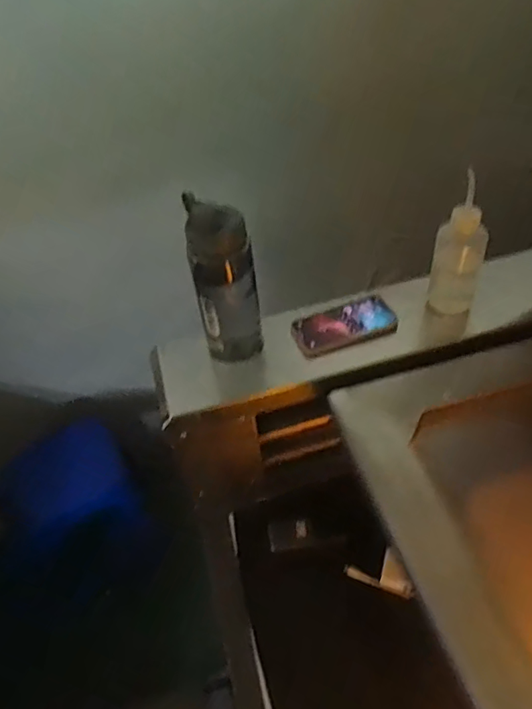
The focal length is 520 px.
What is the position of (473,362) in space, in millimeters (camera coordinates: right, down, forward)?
(317, 12, 801)

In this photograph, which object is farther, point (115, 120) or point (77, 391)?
point (77, 391)

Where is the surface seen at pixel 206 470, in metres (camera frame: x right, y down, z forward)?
(-0.096, 0.186, 0.846)

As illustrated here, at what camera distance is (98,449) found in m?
1.555

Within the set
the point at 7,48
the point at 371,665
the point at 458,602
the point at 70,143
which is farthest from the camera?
the point at 70,143

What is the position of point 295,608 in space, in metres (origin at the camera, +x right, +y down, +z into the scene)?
(0.048, 0.409, 0.844)

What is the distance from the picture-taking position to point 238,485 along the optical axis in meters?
0.882

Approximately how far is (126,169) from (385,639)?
1.260m

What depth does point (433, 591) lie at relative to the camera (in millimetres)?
585

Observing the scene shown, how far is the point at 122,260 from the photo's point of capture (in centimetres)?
154.1

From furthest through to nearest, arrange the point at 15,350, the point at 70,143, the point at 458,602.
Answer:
1. the point at 15,350
2. the point at 70,143
3. the point at 458,602

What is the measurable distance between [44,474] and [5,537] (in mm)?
211

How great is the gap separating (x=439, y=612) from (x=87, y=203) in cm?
128.1

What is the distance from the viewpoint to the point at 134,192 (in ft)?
4.825

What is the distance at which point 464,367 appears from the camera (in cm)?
80.0

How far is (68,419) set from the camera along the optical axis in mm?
1555

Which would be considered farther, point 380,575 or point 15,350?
point 15,350

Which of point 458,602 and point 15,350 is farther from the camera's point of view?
point 15,350

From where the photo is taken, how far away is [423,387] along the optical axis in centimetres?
77.7

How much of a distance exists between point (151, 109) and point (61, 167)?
277mm

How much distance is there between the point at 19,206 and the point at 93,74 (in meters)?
0.368

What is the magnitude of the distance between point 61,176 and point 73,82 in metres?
0.230

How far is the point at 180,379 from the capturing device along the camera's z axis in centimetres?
81.7
